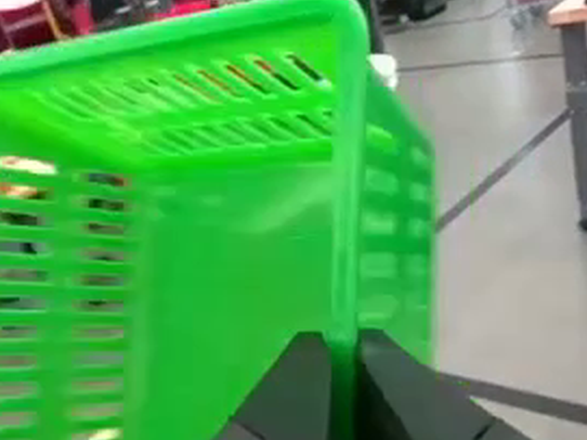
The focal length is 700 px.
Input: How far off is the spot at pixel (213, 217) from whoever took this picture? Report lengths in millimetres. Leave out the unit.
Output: 200
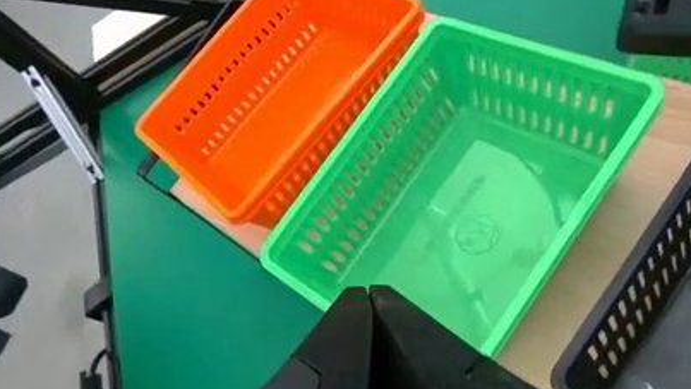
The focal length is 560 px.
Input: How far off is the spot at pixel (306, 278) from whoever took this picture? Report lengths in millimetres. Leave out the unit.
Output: 276
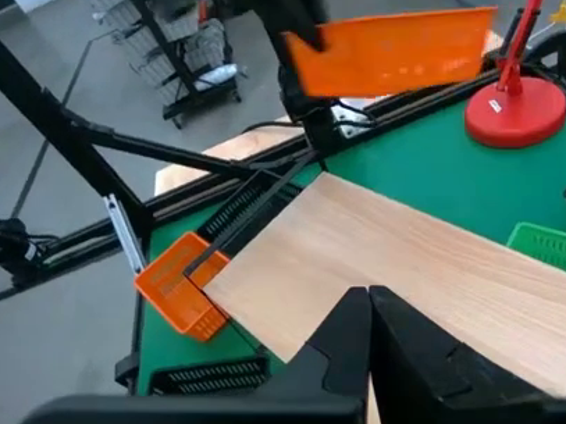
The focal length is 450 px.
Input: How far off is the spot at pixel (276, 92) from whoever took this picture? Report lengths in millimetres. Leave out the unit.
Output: 2691
